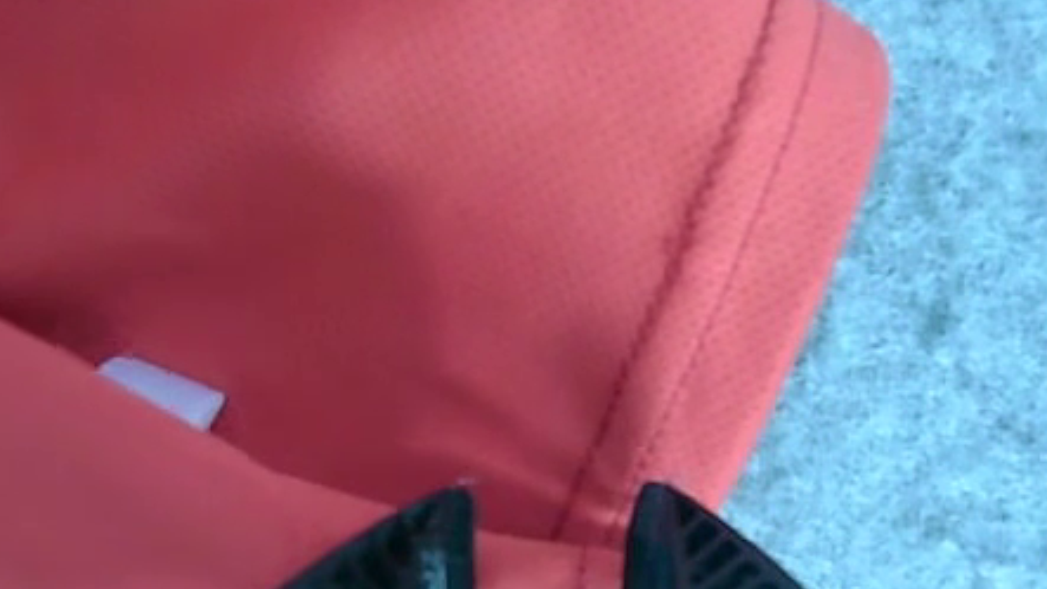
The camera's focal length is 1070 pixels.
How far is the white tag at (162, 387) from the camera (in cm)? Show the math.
Actual size ~ 1.7 cm
Edges: (107, 360), (219, 416)
Size in the image = sqrt((219 - 107)**2 + (416 - 360)**2) = 125 px
Depth = focal length * actual size / size in the image = 1070 * 1.7 / 125 = 14.6 cm
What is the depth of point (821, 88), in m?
0.130
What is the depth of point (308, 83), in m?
0.131
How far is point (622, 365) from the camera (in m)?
0.138
